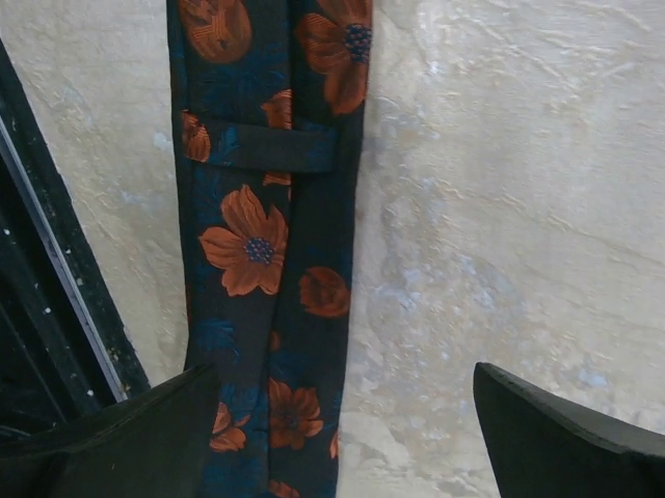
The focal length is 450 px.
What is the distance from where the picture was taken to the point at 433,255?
0.577ft

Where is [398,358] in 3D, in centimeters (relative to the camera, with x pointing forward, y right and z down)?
(20.1, 3.0, 4.9)

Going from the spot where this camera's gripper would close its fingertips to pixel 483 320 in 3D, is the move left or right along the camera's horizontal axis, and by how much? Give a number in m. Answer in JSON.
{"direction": "right", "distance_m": 0.060}

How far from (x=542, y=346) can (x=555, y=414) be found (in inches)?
4.46

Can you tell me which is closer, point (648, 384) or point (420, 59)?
point (420, 59)

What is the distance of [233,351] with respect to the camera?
18.7cm

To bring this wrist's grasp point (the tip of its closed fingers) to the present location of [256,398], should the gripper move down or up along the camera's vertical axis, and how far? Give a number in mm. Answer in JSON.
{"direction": "down", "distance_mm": 30}

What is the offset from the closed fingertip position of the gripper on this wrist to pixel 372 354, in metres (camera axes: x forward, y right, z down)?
(0.055, 0.014, 0.009)

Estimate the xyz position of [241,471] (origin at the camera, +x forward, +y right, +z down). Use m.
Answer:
(0.227, -0.046, 0.112)

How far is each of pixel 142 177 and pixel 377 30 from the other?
0.097 meters

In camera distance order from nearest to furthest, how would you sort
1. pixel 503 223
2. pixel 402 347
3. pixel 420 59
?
1. pixel 420 59
2. pixel 503 223
3. pixel 402 347

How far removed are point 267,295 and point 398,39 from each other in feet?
0.334

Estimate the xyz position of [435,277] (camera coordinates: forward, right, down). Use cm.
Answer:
(18.1, 4.2, 1.2)

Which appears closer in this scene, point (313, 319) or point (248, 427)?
point (313, 319)

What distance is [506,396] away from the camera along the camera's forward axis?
0.361 ft

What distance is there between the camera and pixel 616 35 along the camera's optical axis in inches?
5.36

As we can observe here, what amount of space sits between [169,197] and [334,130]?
70 millimetres

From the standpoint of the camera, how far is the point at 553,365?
0.198 meters

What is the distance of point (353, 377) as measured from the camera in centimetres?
20.8

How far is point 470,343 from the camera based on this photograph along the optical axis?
7.69 inches

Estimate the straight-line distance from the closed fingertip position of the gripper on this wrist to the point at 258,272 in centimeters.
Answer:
5.0

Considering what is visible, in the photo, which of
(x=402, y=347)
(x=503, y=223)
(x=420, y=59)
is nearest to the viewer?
(x=420, y=59)

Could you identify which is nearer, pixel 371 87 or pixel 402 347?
pixel 371 87

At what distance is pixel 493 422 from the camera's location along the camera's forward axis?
0.394 ft

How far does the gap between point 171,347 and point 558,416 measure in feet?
0.543

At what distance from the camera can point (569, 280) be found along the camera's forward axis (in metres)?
0.178

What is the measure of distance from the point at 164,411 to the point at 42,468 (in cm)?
3.9
